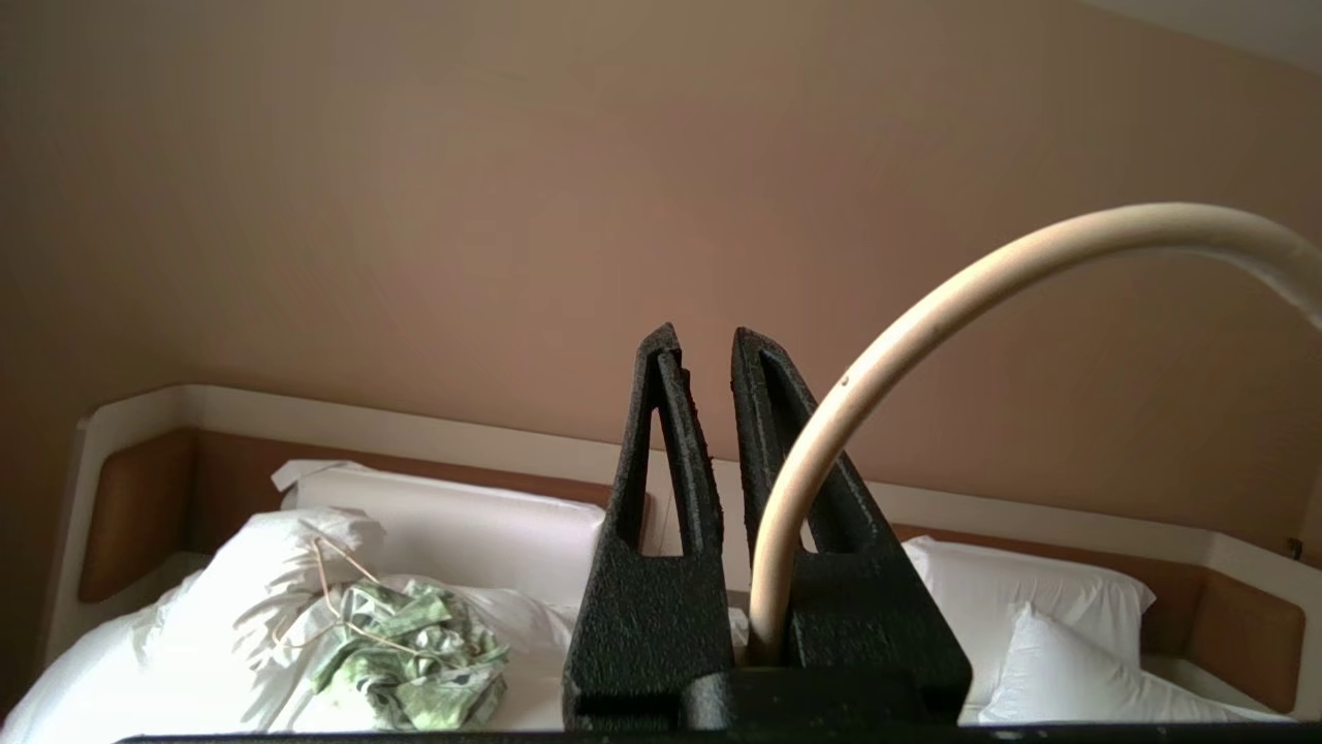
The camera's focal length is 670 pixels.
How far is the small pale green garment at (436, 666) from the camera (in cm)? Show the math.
True size ≈ 26.0 cm
Opposite edges: (337, 631), (504, 691)
Size in the image = √((504 − 337)² + (691 − 631)²) = 177 px
Distance = focal length × true size / size in the image = 670 × 26.0 / 177 = 98.4 cm
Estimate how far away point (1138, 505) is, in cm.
196.2
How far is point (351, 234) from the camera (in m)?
1.521
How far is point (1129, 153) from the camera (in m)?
1.723
